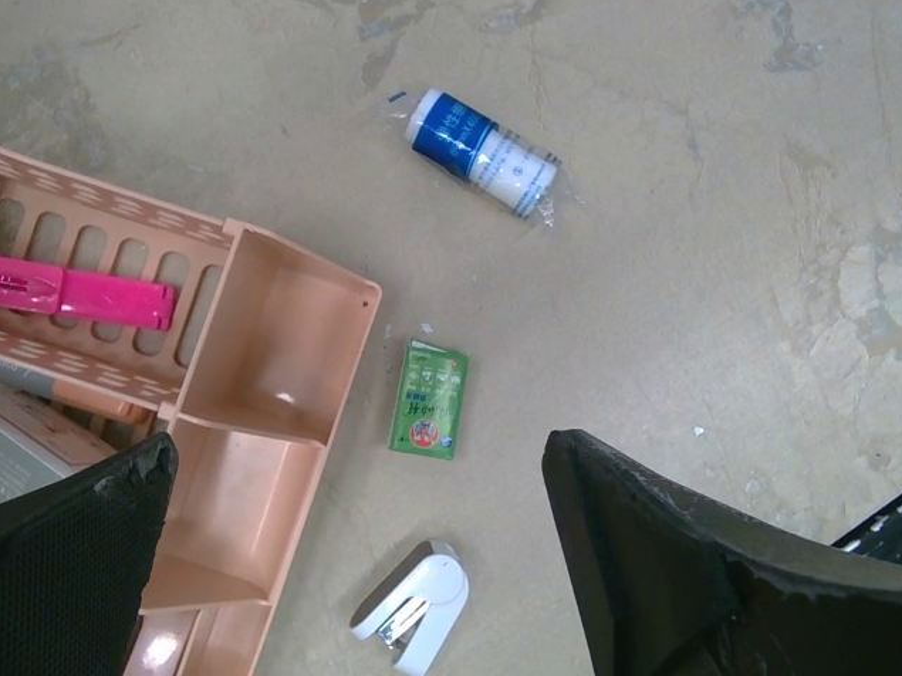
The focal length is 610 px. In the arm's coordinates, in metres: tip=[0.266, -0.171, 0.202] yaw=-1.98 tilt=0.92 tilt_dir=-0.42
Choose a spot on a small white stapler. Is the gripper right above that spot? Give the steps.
Small white stapler: at (415, 608)
Going straight down, the gripper lands at: (381, 416)
Offset right in the picture ≈ 0.019 m
Offset up in the picture ≈ -0.096 m
Picture right, in the arm's axes = (cos(yaw), sin(yaw)) = (cos(-1.98), sin(-1.98)) = (-0.398, -0.917)
Picture up, in the arm's axes = (-sin(yaw), cos(yaw)) = (0.917, -0.398)
Move = offset right × picture right + offset up × picture up = 0.019 × (-0.398, -0.917) + (-0.096) × (0.917, -0.398) = (-0.096, 0.021) m
Target = tip + move = (0.266, -0.171) + (-0.096, 0.021) = (0.170, -0.150) m
Distance to move = √((-0.096)² + 0.021²) = 0.098 m
Lined up (within 0.02 m)? 0.098 ≥ 0.02, so no
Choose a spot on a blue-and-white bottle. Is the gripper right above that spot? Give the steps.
Blue-and-white bottle: at (485, 149)
Going straight down, the gripper lands at: (381, 416)
Offset right in the picture ≈ 0.053 m
Offset up in the picture ≈ 0.139 m
Picture right, in the arm's axes = (cos(yaw), sin(yaw)) = (cos(-1.98), sin(-1.98)) = (-0.398, -0.917)
Picture up, in the arm's axes = (-sin(yaw), cos(yaw)) = (0.917, -0.398)
Move = offset right × picture right + offset up × picture up = 0.053 × (-0.398, -0.917) + 0.139 × (0.917, -0.398) = (0.106, -0.104) m
Target = tip + move = (0.266, -0.171) + (0.106, -0.104) = (0.372, -0.275) m
Distance to move = √(0.106² + (-0.104)²) = 0.148 m
Lined up (within 0.02 m)? 0.148 ≥ 0.02, so no
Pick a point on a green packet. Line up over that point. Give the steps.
Green packet: at (428, 401)
Going straight down, the gripper lands at: (381, 416)
Offset right in the picture ≈ 0.025 m
Offset up in the picture ≈ 0.009 m
Picture right, in the arm's axes = (cos(yaw), sin(yaw)) = (cos(-1.98), sin(-1.98)) = (-0.398, -0.917)
Picture up, in the arm's axes = (-sin(yaw), cos(yaw)) = (0.917, -0.398)
Move = offset right × picture right + offset up × picture up = 0.025 × (-0.398, -0.917) + 0.009 × (0.917, -0.398) = (-0.002, -0.027) m
Target = tip + move = (0.266, -0.171) + (-0.002, -0.027) = (0.264, -0.198) m
Distance to move = √((-0.002)² + (-0.027)²) = 0.027 m
Lined up before moving (within 0.02 m)? 0.027 ≥ 0.02, so no
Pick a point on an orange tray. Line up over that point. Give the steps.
Orange tray: at (290, 300)
Going straight down, the gripper lands at: (381, 416)
Offset right in the picture ≈ -0.050 m
Offset up in the picture ≈ 0.062 m
Picture right, in the arm's axes = (cos(yaw), sin(yaw)) = (cos(-1.98), sin(-1.98)) = (-0.398, -0.917)
Picture up, in the arm's axes = (-sin(yaw), cos(yaw)) = (0.917, -0.398)
Move = offset right × picture right + offset up × picture up = -0.050 × (-0.398, -0.917) + 0.062 × (0.917, -0.398) = (0.077, 0.021) m
Target = tip + move = (0.266, -0.171) + (0.077, 0.021) = (0.343, -0.150) m
Distance to move = √(0.077² + 0.021²) = 0.080 m
Lined up before moving (within 0.02 m)? 0.080 ≥ 0.02, so no
